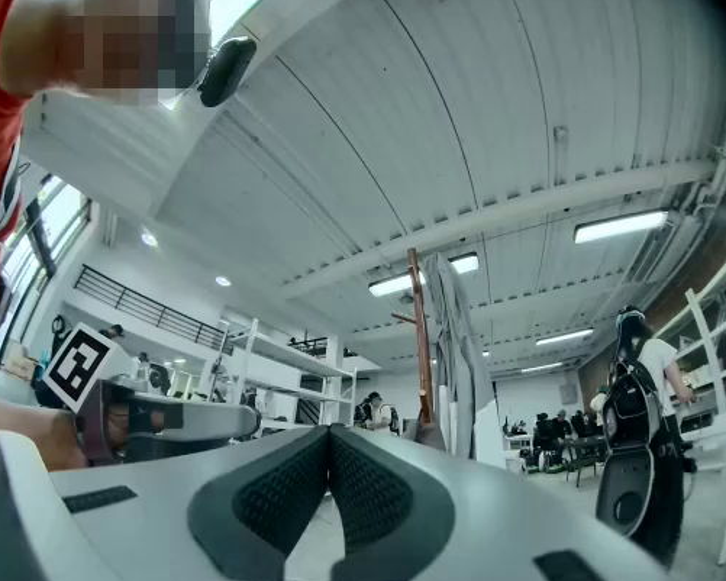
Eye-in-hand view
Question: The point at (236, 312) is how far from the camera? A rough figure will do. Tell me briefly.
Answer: The distance from the camera to the point at (236, 312) is 357cm.

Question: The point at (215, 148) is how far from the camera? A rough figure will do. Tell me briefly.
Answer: The distance from the camera to the point at (215, 148) is 138cm.

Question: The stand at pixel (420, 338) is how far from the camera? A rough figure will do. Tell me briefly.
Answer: The distance from the camera to the stand at pixel (420, 338) is 64cm.

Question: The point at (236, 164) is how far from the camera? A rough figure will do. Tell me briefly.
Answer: The distance from the camera to the point at (236, 164) is 153cm.

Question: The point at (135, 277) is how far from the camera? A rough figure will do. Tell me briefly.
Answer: The distance from the camera to the point at (135, 277) is 263cm.

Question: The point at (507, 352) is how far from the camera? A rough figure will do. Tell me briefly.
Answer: The distance from the camera to the point at (507, 352) is 476cm.

